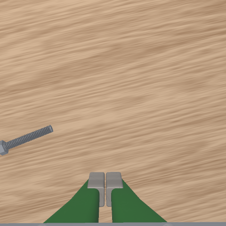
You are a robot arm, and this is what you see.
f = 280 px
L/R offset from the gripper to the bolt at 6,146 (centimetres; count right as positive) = -6.1
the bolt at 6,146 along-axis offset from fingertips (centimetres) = 2.2
